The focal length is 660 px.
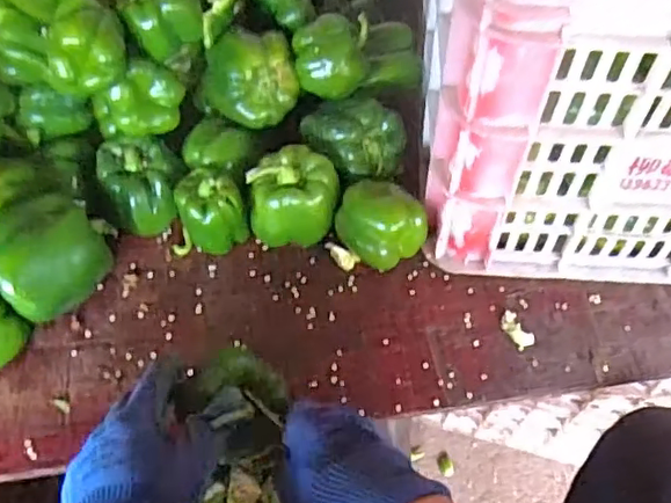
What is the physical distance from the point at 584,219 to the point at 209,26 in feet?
1.17

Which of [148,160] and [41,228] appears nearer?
[41,228]

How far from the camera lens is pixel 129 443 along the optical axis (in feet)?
1.33

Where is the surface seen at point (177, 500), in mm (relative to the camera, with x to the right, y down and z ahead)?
(-93, 148, 393)

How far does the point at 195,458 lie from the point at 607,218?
36.3 cm

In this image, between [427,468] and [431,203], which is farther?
[427,468]

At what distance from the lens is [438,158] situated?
0.53 metres

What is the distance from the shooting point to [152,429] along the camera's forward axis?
16.39 inches

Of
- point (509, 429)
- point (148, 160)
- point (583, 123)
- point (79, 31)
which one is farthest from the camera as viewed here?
point (509, 429)

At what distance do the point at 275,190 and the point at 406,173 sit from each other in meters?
0.15

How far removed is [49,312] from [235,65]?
25.9cm

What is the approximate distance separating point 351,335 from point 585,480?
0.22m

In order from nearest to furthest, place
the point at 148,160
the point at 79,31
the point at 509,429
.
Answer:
the point at 79,31
the point at 148,160
the point at 509,429

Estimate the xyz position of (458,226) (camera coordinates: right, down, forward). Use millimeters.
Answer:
(104, -21, 554)

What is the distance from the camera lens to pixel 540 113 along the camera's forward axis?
432 millimetres

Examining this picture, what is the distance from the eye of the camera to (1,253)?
20.19 inches

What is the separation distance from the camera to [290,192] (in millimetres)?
563

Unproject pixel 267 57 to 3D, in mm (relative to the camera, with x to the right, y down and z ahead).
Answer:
(-60, -171, 590)

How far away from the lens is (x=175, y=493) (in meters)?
0.40

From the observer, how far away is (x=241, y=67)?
582mm

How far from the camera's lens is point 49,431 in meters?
0.52

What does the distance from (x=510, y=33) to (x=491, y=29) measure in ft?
0.04

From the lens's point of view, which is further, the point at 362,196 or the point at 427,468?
the point at 427,468
